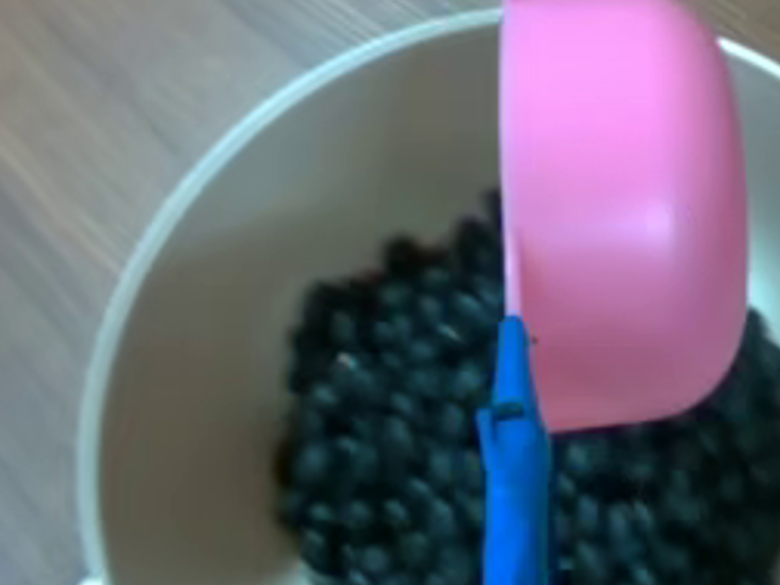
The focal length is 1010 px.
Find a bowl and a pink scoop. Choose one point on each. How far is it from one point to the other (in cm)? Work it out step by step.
Bowl: at (357, 162), depth ≈ 23.5 cm
Pink scoop: at (620, 125), depth ≈ 14.0 cm
Gap in the image plane ≈ 5.4 cm
Depth gap = 23.5 - 14.0 = 9.5 cm
Distance = sqrt(gap in the image plane^2 + depth gap^2) = sqrt(5.4^2 + 9.5^2) = 10.9 cm
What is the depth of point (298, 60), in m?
0.353
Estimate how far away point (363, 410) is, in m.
0.229
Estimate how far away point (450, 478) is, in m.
0.223
